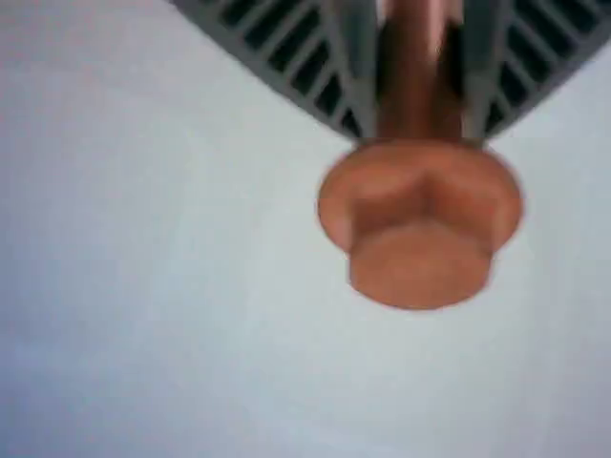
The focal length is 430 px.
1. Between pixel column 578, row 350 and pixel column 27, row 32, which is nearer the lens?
pixel column 27, row 32
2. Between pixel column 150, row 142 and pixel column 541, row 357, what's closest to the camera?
pixel column 150, row 142
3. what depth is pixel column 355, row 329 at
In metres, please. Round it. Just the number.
0.20
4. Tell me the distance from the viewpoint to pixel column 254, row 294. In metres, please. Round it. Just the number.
0.19
